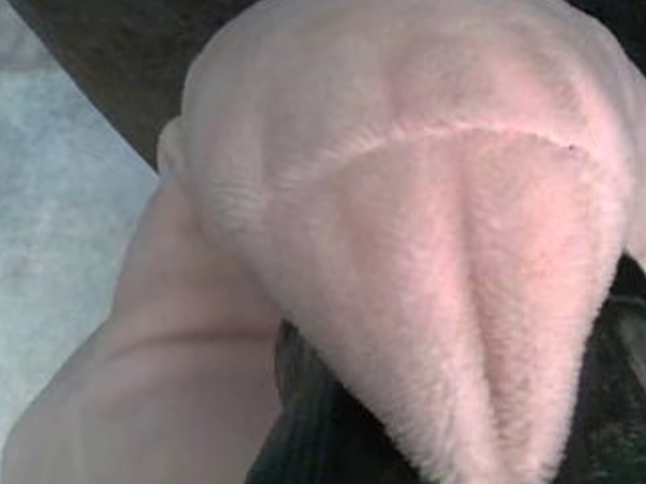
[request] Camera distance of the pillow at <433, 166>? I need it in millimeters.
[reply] approximately 59 millimeters
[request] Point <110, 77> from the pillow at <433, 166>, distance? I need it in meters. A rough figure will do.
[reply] approximately 0.18 meters
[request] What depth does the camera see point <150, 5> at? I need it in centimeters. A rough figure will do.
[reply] approximately 18 centimeters
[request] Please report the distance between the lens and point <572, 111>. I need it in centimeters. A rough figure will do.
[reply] approximately 6 centimeters
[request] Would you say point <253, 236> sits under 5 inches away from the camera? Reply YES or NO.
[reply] YES
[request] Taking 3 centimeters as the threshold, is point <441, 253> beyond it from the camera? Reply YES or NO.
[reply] YES
